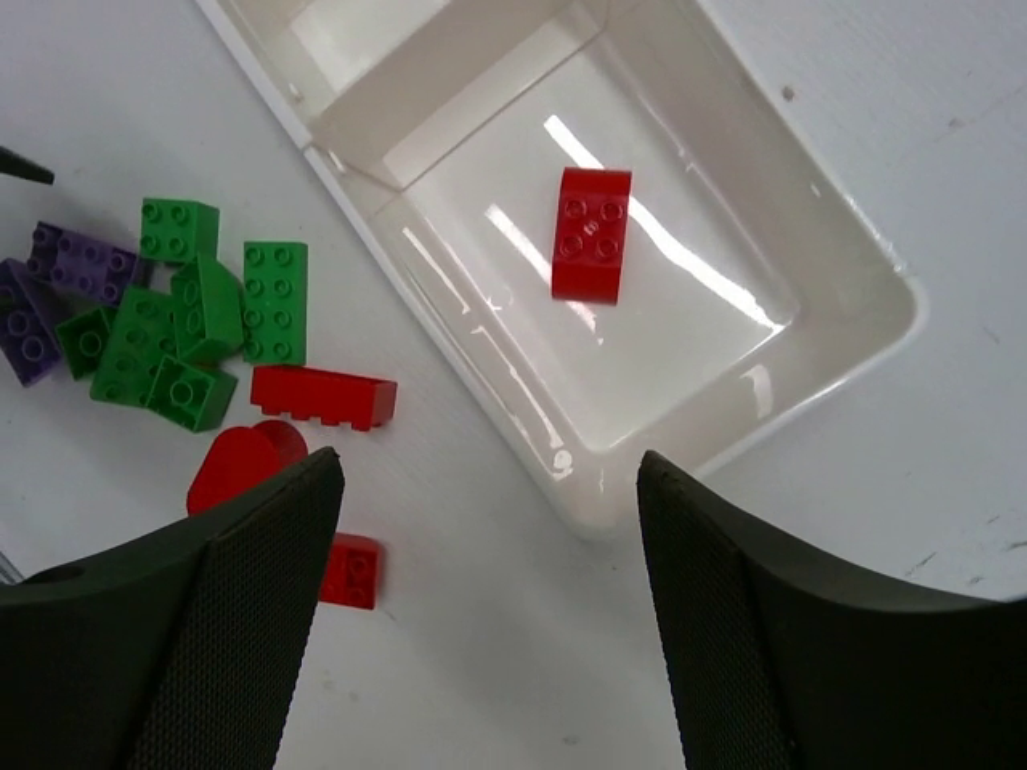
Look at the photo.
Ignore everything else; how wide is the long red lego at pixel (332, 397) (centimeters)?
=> Just about 2.4 cm.
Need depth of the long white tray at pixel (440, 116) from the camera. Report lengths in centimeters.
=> Estimated at 30.9 cm.
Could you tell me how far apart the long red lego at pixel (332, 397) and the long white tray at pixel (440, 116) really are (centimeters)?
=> 14.8 cm or so.
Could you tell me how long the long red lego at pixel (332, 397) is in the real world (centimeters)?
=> It comes to about 6.9 cm.
